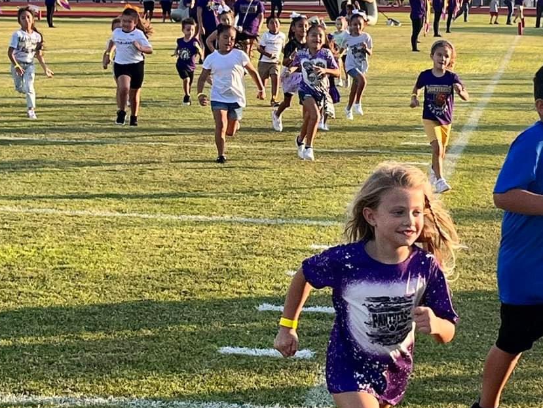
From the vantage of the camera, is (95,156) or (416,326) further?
(95,156)

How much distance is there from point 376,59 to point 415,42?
14.0ft

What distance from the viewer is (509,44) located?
33.7 m

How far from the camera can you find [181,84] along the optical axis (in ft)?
69.9

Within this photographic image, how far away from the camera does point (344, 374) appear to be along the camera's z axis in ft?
13.9

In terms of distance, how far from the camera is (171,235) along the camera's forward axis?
927 centimetres

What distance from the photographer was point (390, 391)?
431 centimetres

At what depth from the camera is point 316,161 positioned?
12.9 m

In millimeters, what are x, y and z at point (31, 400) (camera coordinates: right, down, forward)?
(-1140, 932, 5781)

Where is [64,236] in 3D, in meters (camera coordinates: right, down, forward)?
(-1.58, 0.24, 9.22)

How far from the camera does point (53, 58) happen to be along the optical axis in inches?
1057

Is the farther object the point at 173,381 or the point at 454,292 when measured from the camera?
the point at 454,292

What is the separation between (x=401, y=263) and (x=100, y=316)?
124 inches

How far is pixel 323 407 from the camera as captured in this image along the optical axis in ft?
18.6

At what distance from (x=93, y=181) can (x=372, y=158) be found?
3.25 metres

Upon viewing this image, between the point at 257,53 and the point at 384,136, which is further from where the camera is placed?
the point at 257,53

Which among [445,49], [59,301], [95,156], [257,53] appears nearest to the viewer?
[59,301]

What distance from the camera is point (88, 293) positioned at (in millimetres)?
7600

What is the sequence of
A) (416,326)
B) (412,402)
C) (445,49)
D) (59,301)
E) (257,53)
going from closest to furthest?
(416,326)
(412,402)
(59,301)
(445,49)
(257,53)

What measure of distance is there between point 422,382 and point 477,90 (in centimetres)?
1499

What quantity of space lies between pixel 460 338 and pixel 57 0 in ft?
120

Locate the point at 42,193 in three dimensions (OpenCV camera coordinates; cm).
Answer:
(-209, -10, 1102)

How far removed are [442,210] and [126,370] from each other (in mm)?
2326
